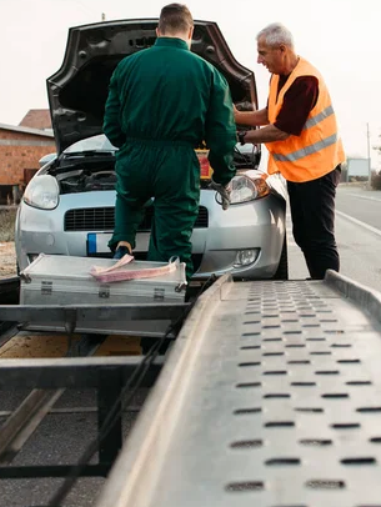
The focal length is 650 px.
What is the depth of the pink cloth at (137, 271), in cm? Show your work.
Edge pixels: (91, 271), (178, 262)
Physical span ≈ 38.7 cm
Span in pixels = √((178 − 91)² + (271 − 262)²) = 87 px
Depth = focal length × physical span ÷ span in pixels = 650 × 38.7 ÷ 87 = 289.1 cm
